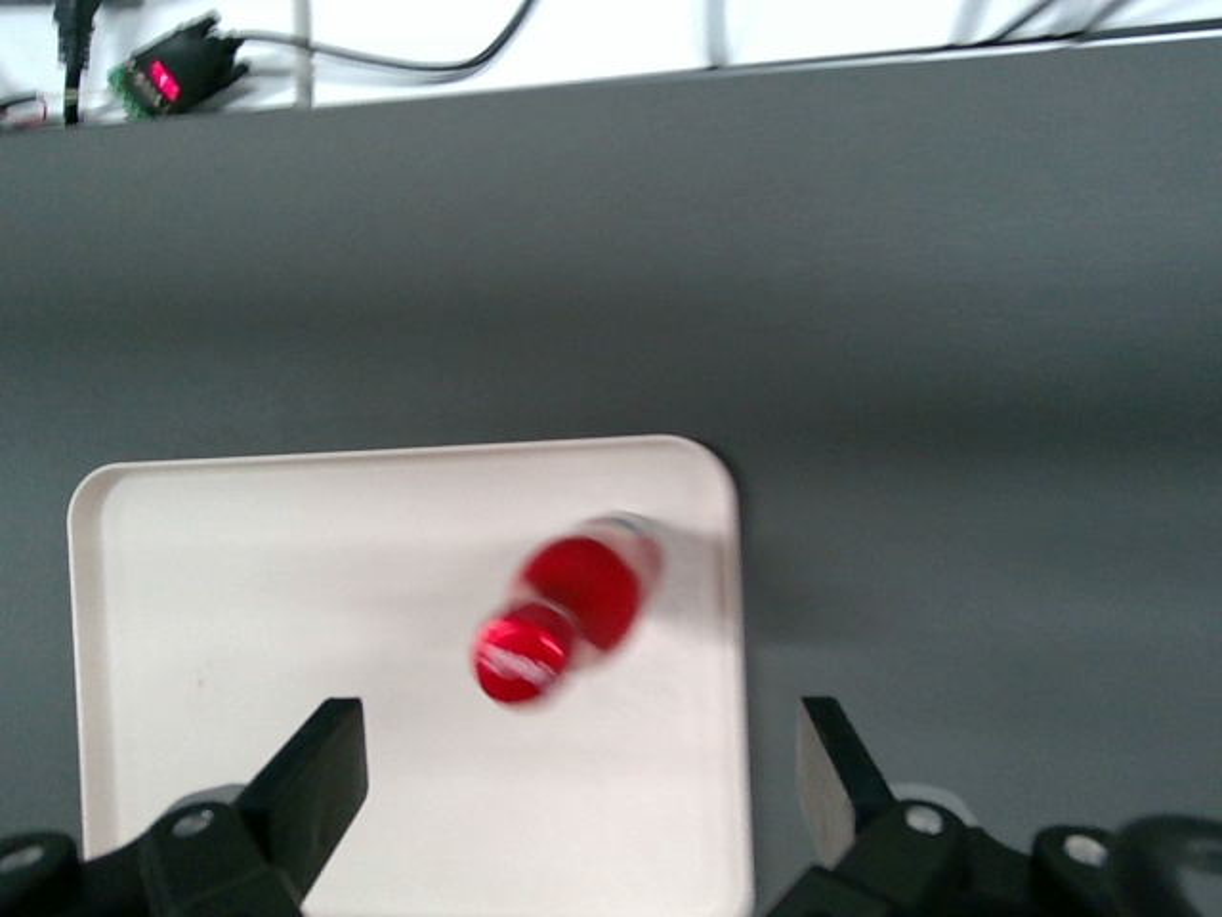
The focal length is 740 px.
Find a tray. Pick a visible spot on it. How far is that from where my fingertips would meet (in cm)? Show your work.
Where the fingertips would meet: at (573, 712), depth ≈ 15.5 cm
Tray: at (251, 612), depth ≈ 41.3 cm
Ahead = object depth - fingertip depth = 41.3 - 15.5 = 25.8 cm
Right of the fingertips ≈ -19.8 cm
Down from the fingertips ≈ 3.3 cm
Straight-line distance = √(ahead² + right² + down²) = √(25.8² + (-19.8)² + 3.3²) = 32.7 cm
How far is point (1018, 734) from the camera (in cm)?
36.6
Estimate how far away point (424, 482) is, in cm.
40.0
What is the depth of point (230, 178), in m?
0.413
